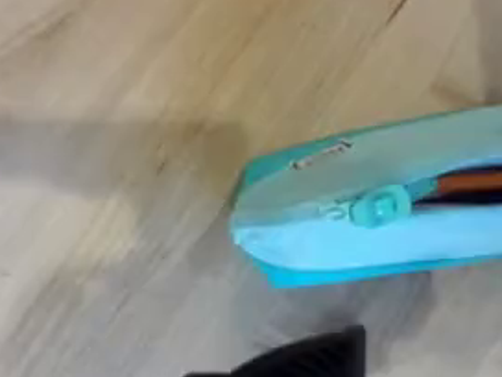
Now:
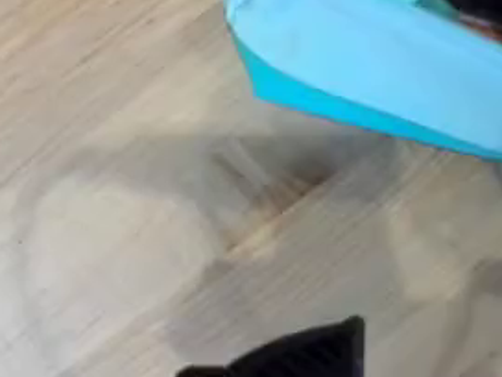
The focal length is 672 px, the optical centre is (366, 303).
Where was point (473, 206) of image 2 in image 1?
[470, 303]
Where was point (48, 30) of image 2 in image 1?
[79, 297]
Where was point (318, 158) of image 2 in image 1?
[336, 314]
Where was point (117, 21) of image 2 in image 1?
[134, 267]
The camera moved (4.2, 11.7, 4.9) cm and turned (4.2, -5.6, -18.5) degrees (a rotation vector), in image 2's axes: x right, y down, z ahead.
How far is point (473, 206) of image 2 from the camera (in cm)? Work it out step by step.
Match in image 1: (470, 303)
Lens distortion: small
With the camera's turn undone = (470, 303) rotated by (-4.2, 5.6, 18.5) degrees = (524, 397)
Shift in y = 397 - 206 = 191 px
Pixels from centre = 397 - 303 = 94 px
Depth = (focal length * move down - pixels from centre * move ahead) / shift = (672 * 11.7 - 94 * 4.9) / 191 = (7862.4 - 460.6) / 191 = 7401.8 / 191 = 38.8 cm
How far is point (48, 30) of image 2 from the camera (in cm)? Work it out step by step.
Match in image 1: (79, 297)
Lens distortion: small
With the camera's turn undone = (79, 297) rotated by (-4.2, 5.6, 18.5) degrees = (162, 268)
Shift in y = 268 - 30 = 238 px
Pixels from centre = 268 - 303 = -35 px
Depth = (focal length * move down - pixels from centre * move ahead) / shift = (672 * 11.7 - (-35) * 4.9) / 238 = (7862.4 - (-171.5)) / 238 = 8033.9 / 238 = 33.8 cm
